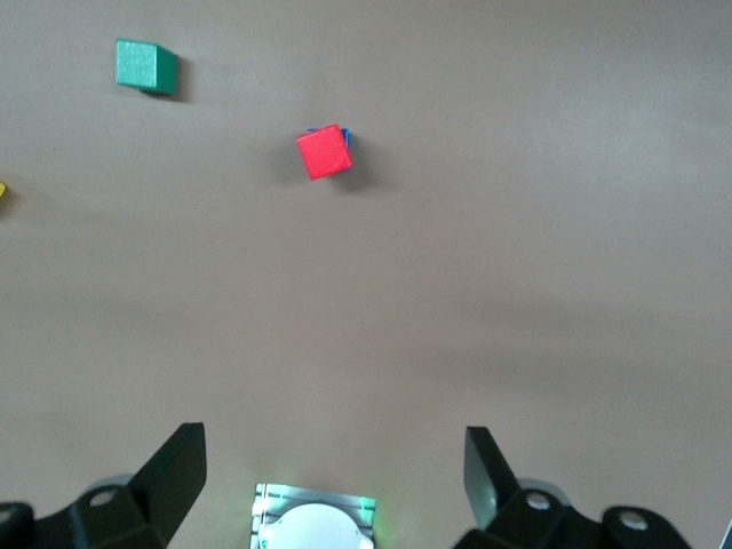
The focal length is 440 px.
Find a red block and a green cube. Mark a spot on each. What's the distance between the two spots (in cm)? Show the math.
Red block: at (324, 151), depth: about 49.0 cm
Green cube: at (145, 65), depth: about 51.4 cm
Gap in the image plane: about 23.8 cm
Depth gap = 51.4 - 49.0 = 2.4 cm
Total distance = sqrt(gap in the image plane^2 + depth gap^2) = sqrt(23.8^2 + 2.4^2) = 23.9 cm
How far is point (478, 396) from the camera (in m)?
0.67
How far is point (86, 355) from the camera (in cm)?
66.2
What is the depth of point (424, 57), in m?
0.56
